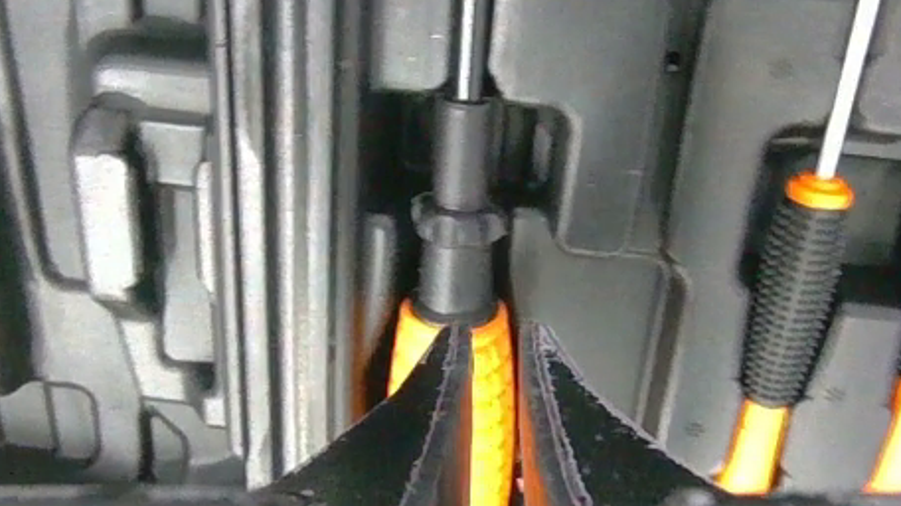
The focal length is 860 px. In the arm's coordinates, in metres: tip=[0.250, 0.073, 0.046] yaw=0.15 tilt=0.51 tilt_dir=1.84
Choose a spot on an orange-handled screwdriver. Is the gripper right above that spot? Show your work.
Orange-handled screwdriver: pixel (467, 190)
Where the gripper would land: (505, 286)
Offset right in the picture ≈ -0.007 m
Offset up in the picture ≈ 0.023 m
Picture right, in the arm's axes = (cos(yaw), sin(yaw)) = (cos(0.15), sin(0.15)) = (0.989, 0.149)
Picture up, in the arm's axes = (-sin(yaw), cos(yaw)) = (-0.149, 0.989)
Move = offset right × picture right + offset up × picture up = -0.007 × (0.989, 0.149) + 0.023 × (-0.149, 0.989) = (-0.010, 0.022) m
Goal = tip + move = (0.250, 0.073) + (-0.010, 0.022) = (0.240, 0.095) m
Length of the move = √((-0.010)² + 0.022²) = 0.024 m
Lined up (within 0.02 m)? 0.024 ≥ 0.02, so no
